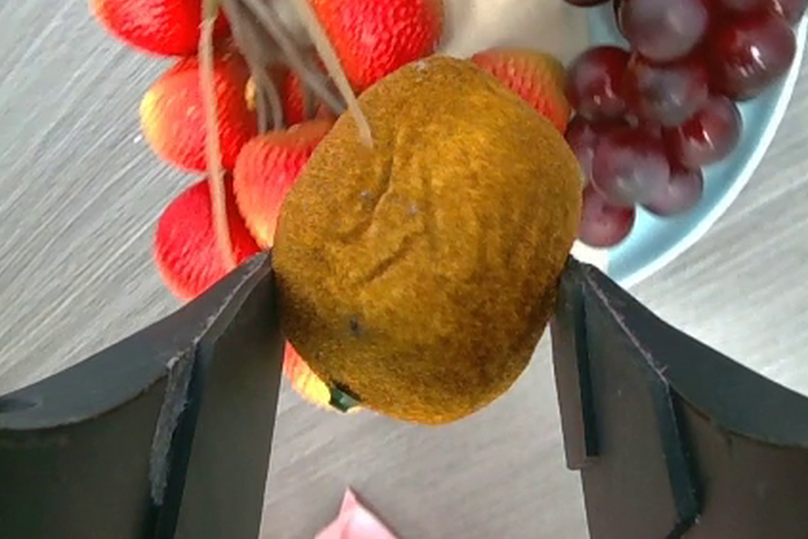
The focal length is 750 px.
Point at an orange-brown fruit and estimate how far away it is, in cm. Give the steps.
Position in the image: (421, 239)
Opposite edges: (340, 384), (521, 98)
Apparent span = √((521 − 340)² + (384 − 98)²) = 338 px
Real span ≈ 6.1 cm
Depth = focal length × real span ÷ apparent span = 750 × 6.1 ÷ 338 = 13.5 cm
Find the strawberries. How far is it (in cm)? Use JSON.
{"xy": [375, 20], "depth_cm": 20.2}
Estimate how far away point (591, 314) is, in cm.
12.3
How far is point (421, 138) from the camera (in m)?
0.132
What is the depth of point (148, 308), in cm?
33.5
